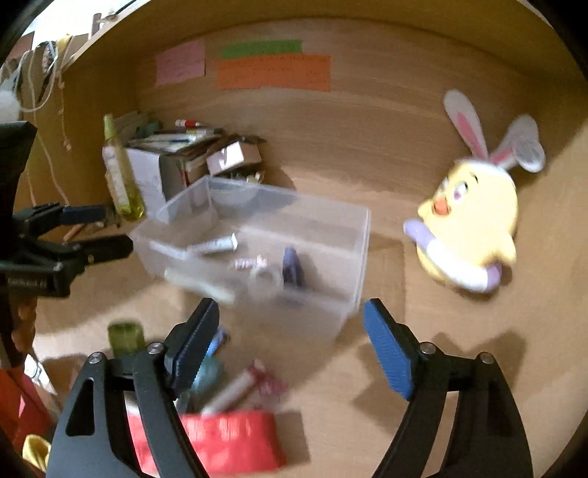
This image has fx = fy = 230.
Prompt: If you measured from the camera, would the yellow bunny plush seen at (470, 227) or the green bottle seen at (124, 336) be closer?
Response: green bottle

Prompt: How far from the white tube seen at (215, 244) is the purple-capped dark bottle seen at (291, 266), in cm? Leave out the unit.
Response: 11.6

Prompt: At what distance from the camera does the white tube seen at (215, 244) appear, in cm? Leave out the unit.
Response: 30.6

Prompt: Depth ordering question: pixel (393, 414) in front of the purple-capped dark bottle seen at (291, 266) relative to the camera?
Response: yep

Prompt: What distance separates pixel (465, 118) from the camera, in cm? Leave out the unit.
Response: 21.1

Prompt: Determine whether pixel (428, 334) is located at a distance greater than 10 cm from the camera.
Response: yep

